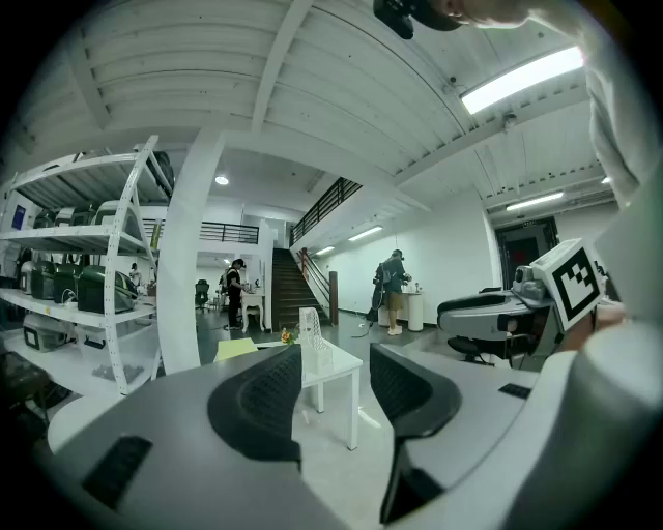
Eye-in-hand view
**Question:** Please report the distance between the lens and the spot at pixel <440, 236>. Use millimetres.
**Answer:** 2708mm

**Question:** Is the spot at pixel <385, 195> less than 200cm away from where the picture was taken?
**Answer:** No

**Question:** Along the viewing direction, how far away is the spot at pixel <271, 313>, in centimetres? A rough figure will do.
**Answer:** 293cm

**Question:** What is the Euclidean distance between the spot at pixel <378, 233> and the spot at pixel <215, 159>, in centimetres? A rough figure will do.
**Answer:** 387cm

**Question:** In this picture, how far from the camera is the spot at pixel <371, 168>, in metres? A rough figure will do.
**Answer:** 1.99m

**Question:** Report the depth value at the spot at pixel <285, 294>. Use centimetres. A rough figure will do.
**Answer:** 418cm

